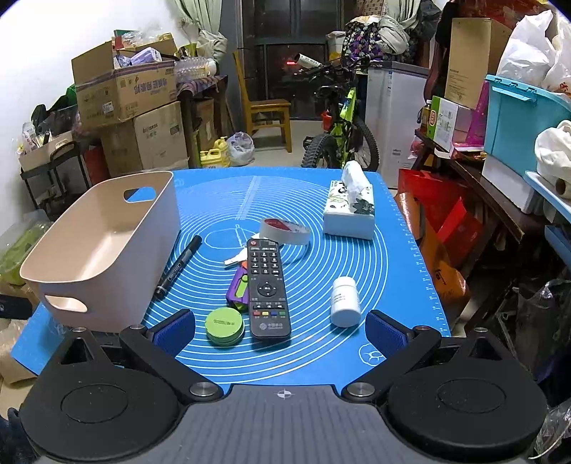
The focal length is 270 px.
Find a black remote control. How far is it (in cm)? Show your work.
Pixel: (266, 286)
Endpoints: (248, 289), (285, 287)
Span in pixels = √((285 − 248)² + (289 − 287)²) = 37 px
True span ≈ 4.8 cm
Distance = focal length × true span / span in pixels = 270 × 4.8 / 37 = 35.0 cm
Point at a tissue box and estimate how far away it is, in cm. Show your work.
Pixel: (345, 220)
Endpoints: (325, 206), (374, 213)
Span in pixels = √((374 − 325)² + (213 − 206)²) = 49 px
True span ≈ 8.7 cm
Distance = focal length × true span / span in pixels = 270 × 8.7 / 49 = 47.9 cm
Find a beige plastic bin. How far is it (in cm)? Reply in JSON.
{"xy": [80, 266], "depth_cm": 40.3}
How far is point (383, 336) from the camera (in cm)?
11.1
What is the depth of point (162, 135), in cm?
113.7
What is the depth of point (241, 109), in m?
2.23
